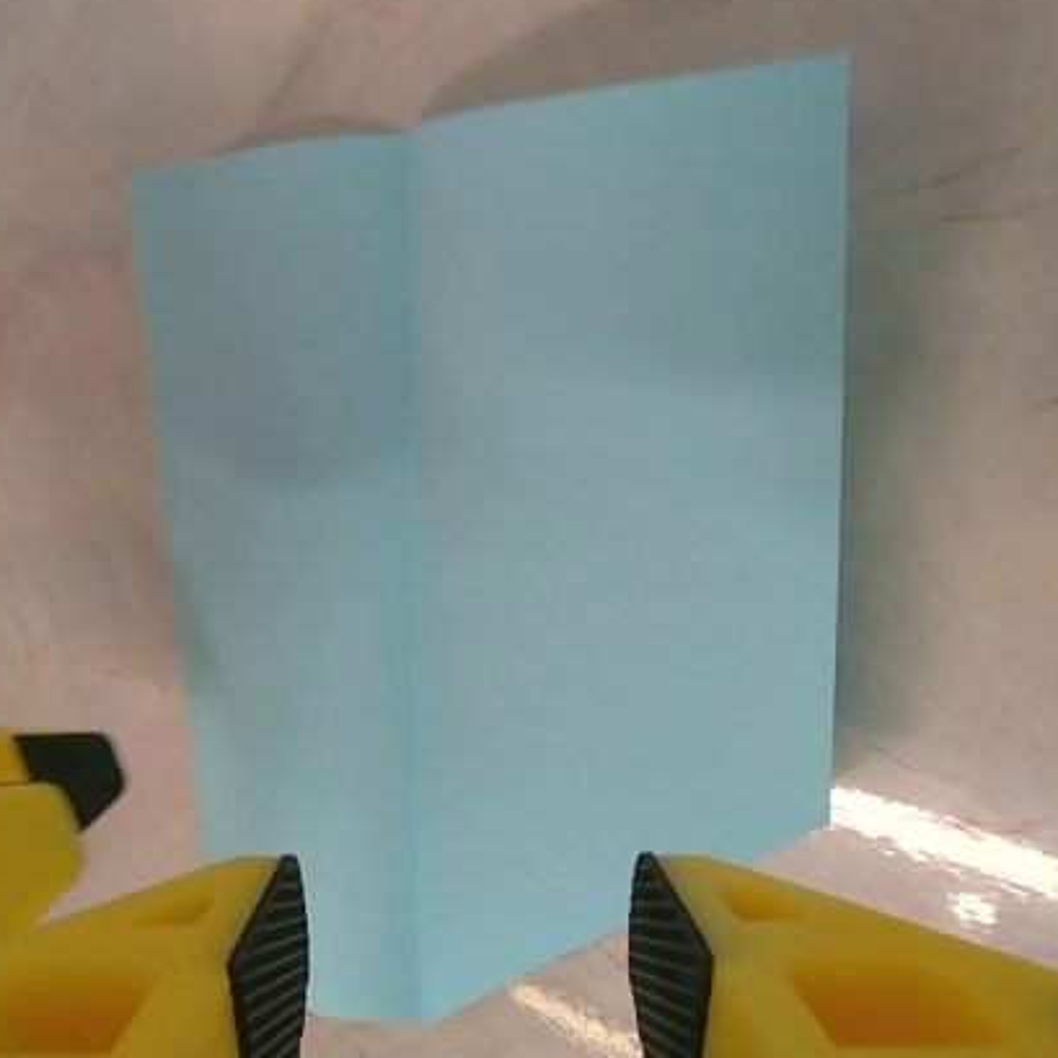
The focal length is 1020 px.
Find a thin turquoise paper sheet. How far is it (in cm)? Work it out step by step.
Pixel: (500, 366)
Opposite edges: (487, 108), (577, 944)
Size in the image = √((577 − 487)² + (944 − 108)²) = 841 px
Real size ≈ 15.7 cm
Distance = focal length × real size / size in the image = 1020 × 15.7 / 841 = 19.0 cm
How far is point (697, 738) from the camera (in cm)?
17.0
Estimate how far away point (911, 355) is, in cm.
13.4
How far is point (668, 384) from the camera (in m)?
0.158
